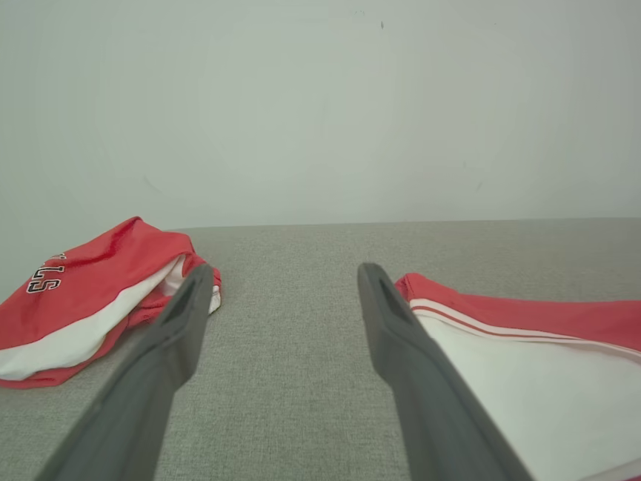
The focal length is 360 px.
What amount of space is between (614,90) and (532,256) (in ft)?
1.302

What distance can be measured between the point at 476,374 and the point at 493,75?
19.77 inches

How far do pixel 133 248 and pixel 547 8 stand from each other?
2.106ft

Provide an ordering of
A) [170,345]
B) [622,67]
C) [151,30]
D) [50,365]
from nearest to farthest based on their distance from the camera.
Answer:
[170,345] → [50,365] → [151,30] → [622,67]

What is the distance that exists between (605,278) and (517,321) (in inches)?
5.58

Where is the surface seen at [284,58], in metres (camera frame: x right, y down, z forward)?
(-0.056, -0.276, 0.561)

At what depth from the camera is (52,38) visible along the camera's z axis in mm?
527

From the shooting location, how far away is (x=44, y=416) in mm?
220

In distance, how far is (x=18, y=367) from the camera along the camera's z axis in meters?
0.233

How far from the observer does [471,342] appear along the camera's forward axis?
0.885 ft

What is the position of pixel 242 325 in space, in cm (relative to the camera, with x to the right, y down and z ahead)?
(-6.6, 7.2, 29.3)

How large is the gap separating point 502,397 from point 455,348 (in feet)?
0.137

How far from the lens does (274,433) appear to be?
0.702 feet

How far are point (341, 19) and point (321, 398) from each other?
1.731 feet

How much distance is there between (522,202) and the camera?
0.669m

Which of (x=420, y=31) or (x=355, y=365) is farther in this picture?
(x=420, y=31)

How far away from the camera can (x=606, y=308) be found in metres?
0.287

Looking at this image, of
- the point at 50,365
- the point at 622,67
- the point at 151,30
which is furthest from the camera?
the point at 622,67

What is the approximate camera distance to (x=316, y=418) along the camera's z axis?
0.729ft

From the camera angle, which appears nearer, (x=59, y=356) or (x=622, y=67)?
(x=59, y=356)

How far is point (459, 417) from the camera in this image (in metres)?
0.068

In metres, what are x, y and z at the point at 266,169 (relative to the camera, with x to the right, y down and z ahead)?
(-0.095, -0.122, 0.625)
